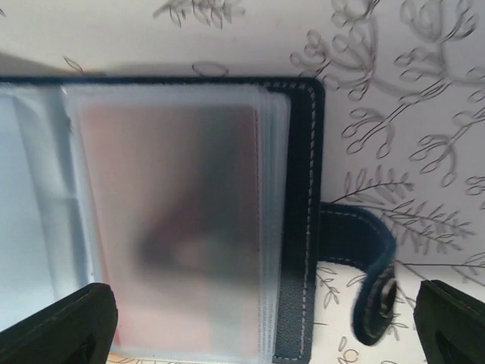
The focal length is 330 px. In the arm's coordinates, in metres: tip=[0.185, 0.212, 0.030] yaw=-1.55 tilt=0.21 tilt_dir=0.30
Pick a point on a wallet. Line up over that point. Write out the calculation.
Wallet: pixel (87, 159)
Going straight down, the gripper lands at: (273, 264)
Gap right in the image ≈ -0.063 m
Gap up in the image ≈ 0.038 m
Image right, in the arm's axes = (cos(yaw), sin(yaw)) = (cos(-1.55), sin(-1.55)) = (0.021, -1.000)
Image up, in the arm's axes = (-sin(yaw), cos(yaw)) = (1.000, 0.021)
Move = gap right × image right + gap up × image up = -0.063 × (0.021, -1.000) + 0.038 × (1.000, 0.021) = (0.037, 0.064) m
Target = tip + move = (0.185, 0.212) + (0.037, 0.064) = (0.222, 0.276) m
Length of the move = √(0.037² + 0.064²) = 0.074 m
Lined up before the move (within 0.02 m)? 0.074 ≥ 0.02, so no
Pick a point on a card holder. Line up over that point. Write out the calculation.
Card holder: pixel (333, 233)
Going straight down, the gripper lands at: (273, 264)
Gap right in the image ≈ 0.021 m
Gap up in the image ≈ 0.012 m
Image right, in the arm's axes = (cos(yaw), sin(yaw)) = (cos(-1.55), sin(-1.55)) = (0.021, -1.000)
Image up, in the arm's axes = (-sin(yaw), cos(yaw)) = (1.000, 0.021)
Move = gap right × image right + gap up × image up = 0.021 × (0.021, -1.000) + 0.012 × (1.000, 0.021) = (0.012, -0.021) m
Target = tip + move = (0.185, 0.212) + (0.012, -0.021) = (0.197, 0.191) m
Length of the move = √(0.012² + (-0.021)²) = 0.024 m
Lined up before the move (within 0.02 m)? 0.024 ≥ 0.02, so no
